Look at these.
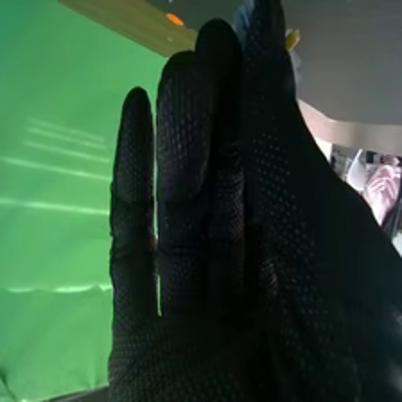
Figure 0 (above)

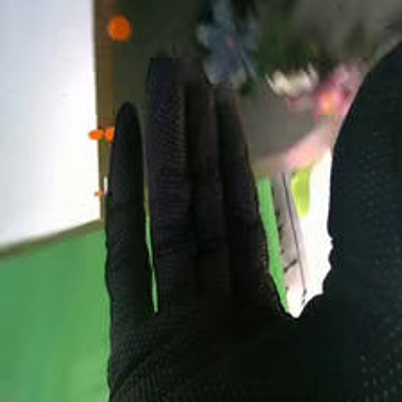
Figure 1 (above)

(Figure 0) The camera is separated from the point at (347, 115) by 31 cm.
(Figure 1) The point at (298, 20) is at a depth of 19 cm.
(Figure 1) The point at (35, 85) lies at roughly 14 cm from the camera.
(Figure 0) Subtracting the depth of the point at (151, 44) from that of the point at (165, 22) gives -6 cm.
